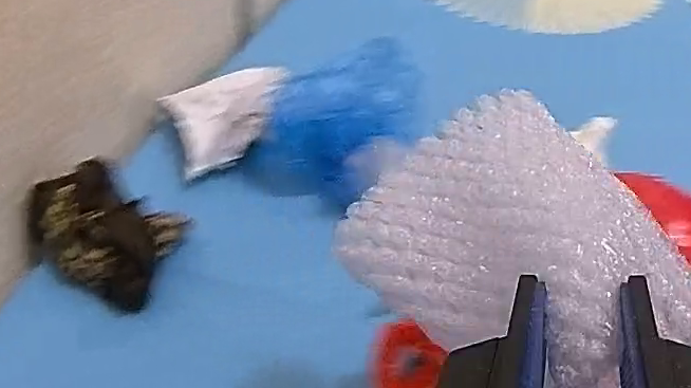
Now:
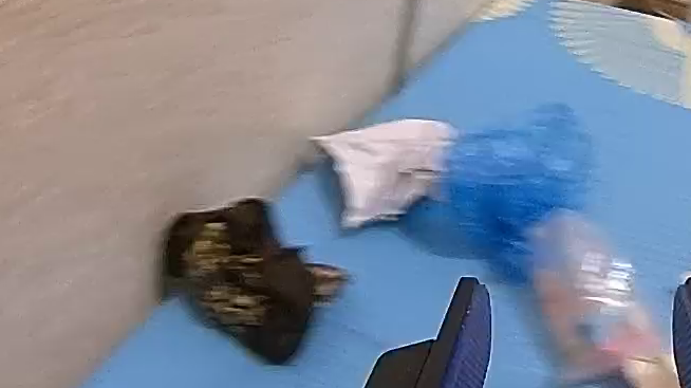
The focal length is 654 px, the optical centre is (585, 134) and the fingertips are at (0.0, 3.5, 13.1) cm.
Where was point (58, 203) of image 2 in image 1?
out of view
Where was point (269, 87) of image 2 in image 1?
[114, 54]
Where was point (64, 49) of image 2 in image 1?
out of view
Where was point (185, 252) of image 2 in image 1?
[41, 217]
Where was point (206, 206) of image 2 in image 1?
[60, 173]
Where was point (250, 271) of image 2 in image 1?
[96, 227]
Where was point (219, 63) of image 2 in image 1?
[63, 38]
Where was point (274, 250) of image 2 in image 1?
[114, 203]
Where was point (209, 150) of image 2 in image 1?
[63, 120]
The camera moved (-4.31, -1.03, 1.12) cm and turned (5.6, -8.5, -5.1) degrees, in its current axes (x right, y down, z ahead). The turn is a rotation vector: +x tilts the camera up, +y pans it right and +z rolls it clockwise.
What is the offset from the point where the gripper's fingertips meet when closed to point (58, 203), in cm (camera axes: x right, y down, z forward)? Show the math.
In image 1: out of view, so can't triangulate
Depth by eye ~ 18.0 cm
Right of the camera ~ -19.2 cm
Down from the camera ~ 2.5 cm
Offset = (right, down, depth) - fingertips = (-19.2, 2.5, 18.0) - (0.0, 3.5, 13.1) = (-19.2, -1.0, 4.9) cm
Between the fingers? no
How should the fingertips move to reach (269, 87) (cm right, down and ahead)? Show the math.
In image 1: (114, 54)
Lens distortion: too large to triangulate
Depth by eye ~ 31.3 cm
Right of the camera ~ -16.5 cm
Down from the camera ~ -2.5 cm
Offset = (right, down, depth) - fingertips = (-16.5, -2.5, 31.3) - (0.0, 3.5, 13.1) = (-16.5, -6.0, 18.2) cm
Between the fingers? no
